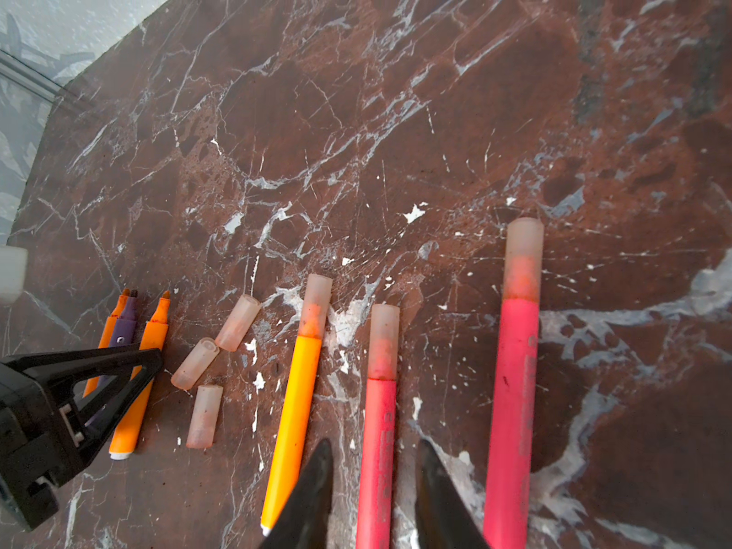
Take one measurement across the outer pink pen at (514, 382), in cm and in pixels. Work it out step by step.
Real span ≈ 1.5 cm
Opposite edges: (495, 382), (534, 384)
Span in the image = sqrt((534 - 495)^2 + (384 - 382)^2) = 39 px
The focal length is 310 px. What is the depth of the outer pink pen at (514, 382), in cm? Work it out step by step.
Distance from the camera = focal length * real span / span in the image = 310 * 1.5 / 39 = 11.9 cm
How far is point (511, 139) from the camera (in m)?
0.167
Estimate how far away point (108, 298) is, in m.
0.319
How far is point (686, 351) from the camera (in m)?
0.116
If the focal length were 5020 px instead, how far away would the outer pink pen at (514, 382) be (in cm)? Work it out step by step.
Distance from the camera = focal length * real span / span in the image = 5020 * 1.5 / 39 = 193.1 cm
